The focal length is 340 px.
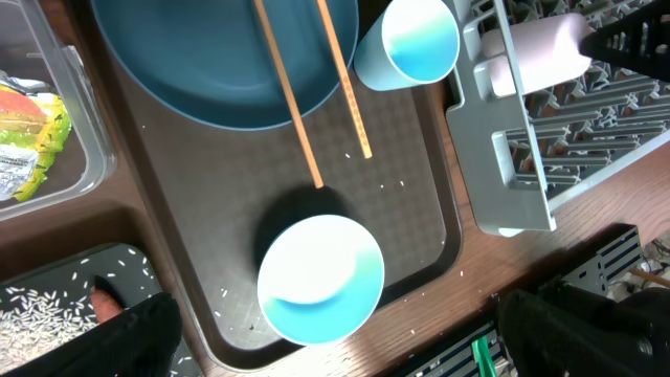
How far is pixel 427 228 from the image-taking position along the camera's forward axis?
397 millimetres

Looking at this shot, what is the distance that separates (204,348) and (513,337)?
1.020 feet

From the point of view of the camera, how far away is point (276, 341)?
0.341m

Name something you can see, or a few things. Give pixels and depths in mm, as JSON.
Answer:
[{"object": "light blue bowl", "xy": [318, 278], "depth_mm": 350}, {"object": "snack wrapper", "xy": [29, 132], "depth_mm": 228}]

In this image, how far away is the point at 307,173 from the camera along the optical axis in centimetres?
34.2

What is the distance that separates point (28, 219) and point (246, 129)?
18.4 cm

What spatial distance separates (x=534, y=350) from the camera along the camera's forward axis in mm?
78

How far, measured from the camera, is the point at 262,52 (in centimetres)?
31.6

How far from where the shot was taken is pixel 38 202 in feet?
0.639

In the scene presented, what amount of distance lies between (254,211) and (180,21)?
0.178 metres

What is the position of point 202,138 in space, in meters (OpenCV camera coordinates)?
(-0.121, -0.045, 0.305)

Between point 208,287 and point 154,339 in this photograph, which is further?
point 208,287

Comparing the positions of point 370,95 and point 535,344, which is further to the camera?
point 370,95

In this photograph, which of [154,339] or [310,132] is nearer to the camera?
[154,339]

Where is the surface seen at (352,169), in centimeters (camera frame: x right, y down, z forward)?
(1.5, -2.1, 35.9)

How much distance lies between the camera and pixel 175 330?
0.311ft

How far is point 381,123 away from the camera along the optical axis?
14.45 inches

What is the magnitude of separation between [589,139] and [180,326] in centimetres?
55.7
